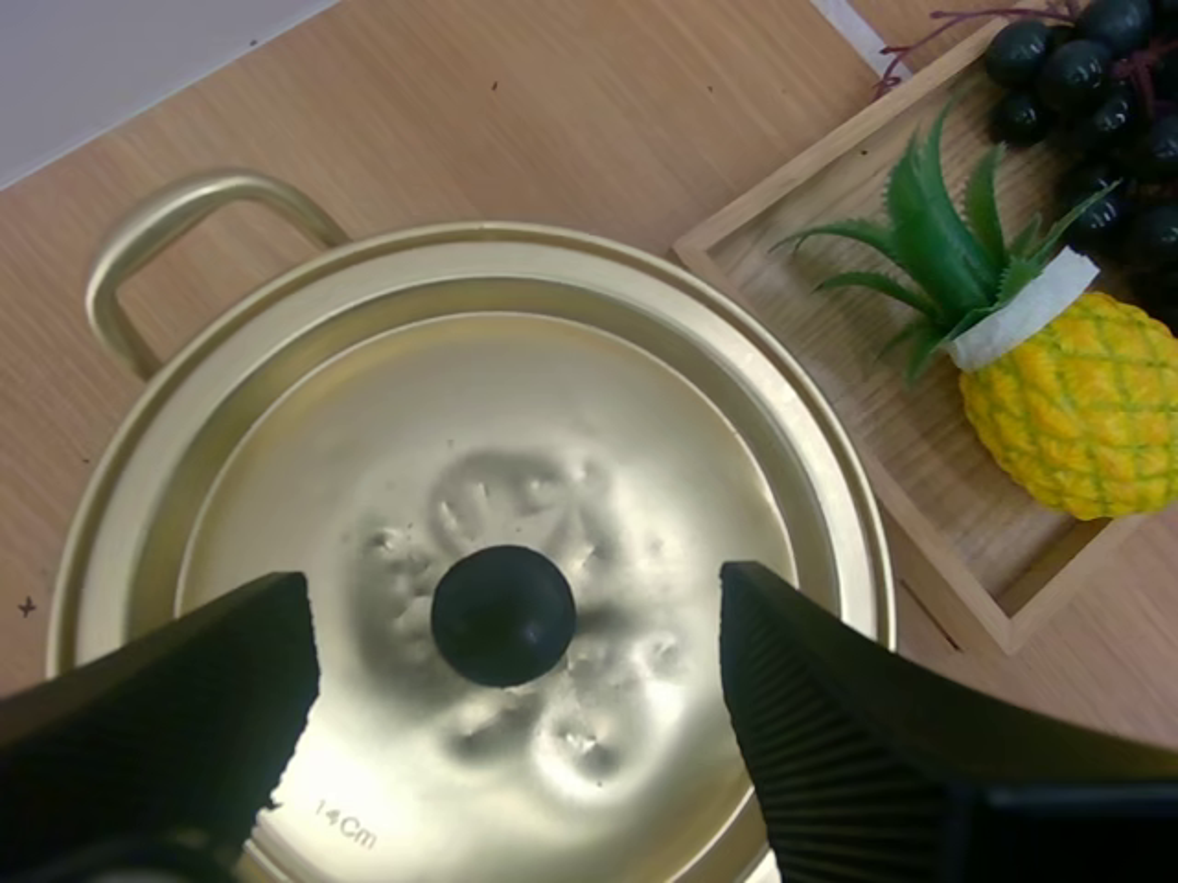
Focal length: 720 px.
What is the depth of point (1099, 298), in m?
0.196
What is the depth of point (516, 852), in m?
0.142
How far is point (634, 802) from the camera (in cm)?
14.6
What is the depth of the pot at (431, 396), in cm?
15.0
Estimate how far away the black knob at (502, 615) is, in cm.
13.0
